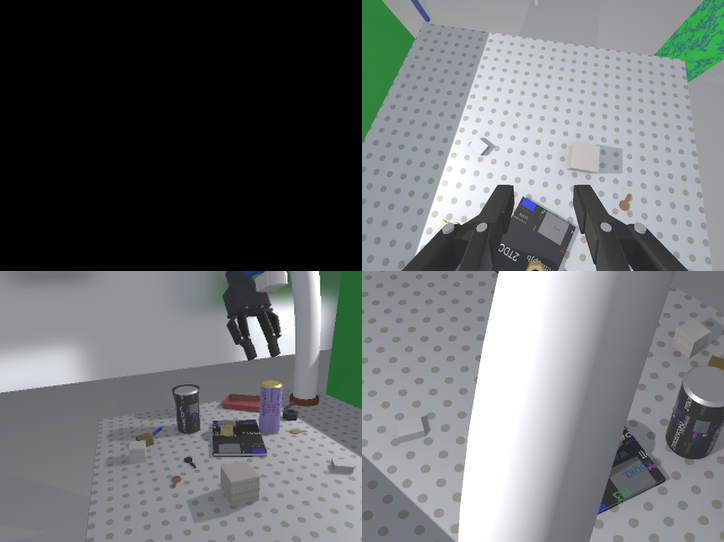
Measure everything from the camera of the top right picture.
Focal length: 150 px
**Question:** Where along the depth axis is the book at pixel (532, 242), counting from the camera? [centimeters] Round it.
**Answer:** The book at pixel (532, 242) has a depth from the camera of 29cm.

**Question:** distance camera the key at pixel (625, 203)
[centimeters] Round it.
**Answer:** Measured from the camera, the key at pixel (625, 203) is 33cm away.

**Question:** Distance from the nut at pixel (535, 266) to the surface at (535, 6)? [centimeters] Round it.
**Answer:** The nut at pixel (535, 266) lies at a distance from the surface at (535, 6) of about 233cm.

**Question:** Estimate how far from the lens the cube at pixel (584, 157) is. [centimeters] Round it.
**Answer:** Seen from the camera, the cube at pixel (584, 157) lies at a depth of 30cm.

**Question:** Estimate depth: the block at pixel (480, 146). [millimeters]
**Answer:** The estimated depth of the block at pixel (480, 146) from the camera is 341mm.

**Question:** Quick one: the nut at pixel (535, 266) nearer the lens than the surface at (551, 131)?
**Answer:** Yes.

